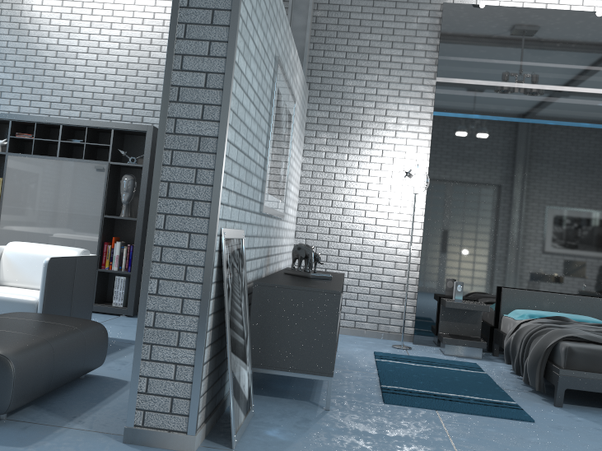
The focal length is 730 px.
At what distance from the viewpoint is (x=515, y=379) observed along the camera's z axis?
5982 millimetres

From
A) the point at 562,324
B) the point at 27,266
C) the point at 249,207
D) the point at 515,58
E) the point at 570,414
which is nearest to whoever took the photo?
the point at 249,207

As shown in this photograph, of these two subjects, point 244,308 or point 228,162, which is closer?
point 228,162

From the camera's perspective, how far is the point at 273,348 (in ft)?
13.9

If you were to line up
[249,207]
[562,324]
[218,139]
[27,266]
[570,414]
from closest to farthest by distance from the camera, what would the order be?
[218,139] < [249,207] < [570,414] < [27,266] < [562,324]

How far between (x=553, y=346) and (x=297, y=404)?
2.07 m

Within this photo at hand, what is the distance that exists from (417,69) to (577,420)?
4.12m

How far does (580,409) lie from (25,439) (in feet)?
12.0

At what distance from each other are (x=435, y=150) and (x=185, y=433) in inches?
195

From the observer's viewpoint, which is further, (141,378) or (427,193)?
(427,193)

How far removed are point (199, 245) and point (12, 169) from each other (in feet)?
15.9

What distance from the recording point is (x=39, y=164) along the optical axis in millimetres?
7289

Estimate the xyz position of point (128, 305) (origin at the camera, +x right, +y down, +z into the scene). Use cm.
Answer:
(-171, 79, 719)

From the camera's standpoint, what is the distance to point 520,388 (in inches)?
220

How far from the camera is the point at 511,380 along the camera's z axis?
19.4 feet

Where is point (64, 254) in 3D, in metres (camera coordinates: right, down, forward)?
(-1.81, 0.22, 5.53)

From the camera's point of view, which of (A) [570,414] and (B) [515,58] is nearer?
(A) [570,414]

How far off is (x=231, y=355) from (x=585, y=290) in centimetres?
505

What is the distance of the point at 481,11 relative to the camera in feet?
24.4

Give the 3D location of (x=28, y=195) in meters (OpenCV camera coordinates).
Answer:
(-2.77, -0.30, 7.29)

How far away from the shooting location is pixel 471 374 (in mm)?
5915

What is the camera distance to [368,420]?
4.09m

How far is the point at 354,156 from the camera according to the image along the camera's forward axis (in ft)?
25.1
